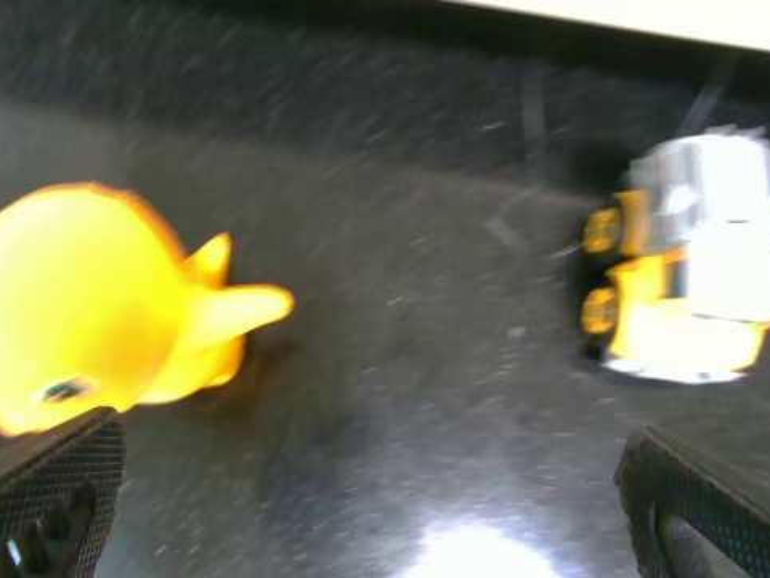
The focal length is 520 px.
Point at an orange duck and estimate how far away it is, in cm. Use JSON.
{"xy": [85, 328], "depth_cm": 13.2}
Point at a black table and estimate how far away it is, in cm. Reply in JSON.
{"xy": [405, 145], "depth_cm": 29.4}
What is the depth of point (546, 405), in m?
0.25
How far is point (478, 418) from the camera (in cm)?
25.0
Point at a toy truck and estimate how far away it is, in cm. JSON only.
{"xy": [693, 264], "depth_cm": 20.9}
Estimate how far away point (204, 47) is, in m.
0.31
